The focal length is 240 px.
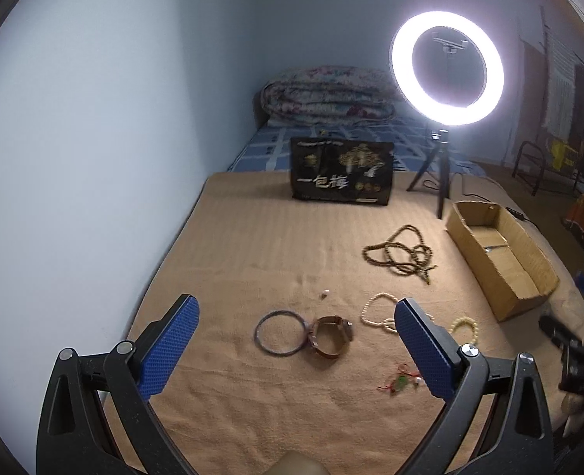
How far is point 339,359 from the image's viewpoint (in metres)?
0.27

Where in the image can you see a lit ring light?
(446,68)

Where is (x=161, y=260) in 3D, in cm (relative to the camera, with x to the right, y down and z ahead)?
(-26.7, 4.8, 43.4)

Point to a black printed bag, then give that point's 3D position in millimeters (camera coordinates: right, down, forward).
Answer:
[341, 171], at (110, -146, 512)

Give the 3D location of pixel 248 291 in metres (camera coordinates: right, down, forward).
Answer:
(-0.068, 0.084, 0.363)

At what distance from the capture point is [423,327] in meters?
0.08

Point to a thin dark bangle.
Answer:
(280, 333)

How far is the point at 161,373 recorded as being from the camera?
7.0cm

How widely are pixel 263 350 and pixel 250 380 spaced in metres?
0.05

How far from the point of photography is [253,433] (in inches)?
7.93

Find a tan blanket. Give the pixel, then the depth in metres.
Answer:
(254, 234), 0.472 metres

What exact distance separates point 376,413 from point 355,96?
125.2 cm

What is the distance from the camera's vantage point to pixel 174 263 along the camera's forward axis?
0.41 metres

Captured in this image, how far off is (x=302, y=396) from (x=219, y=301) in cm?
18.9

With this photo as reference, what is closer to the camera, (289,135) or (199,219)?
(199,219)

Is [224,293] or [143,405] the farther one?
[224,293]

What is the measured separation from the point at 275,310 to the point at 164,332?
0.874ft

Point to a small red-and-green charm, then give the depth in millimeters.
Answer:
(400,381), 235 millimeters

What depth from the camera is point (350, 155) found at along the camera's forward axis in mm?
488

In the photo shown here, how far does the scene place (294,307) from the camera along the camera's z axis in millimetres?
339

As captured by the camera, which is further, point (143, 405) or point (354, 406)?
point (354, 406)

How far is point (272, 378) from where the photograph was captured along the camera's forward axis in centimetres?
25.8

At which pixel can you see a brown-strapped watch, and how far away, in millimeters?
[330, 336], 299 millimeters
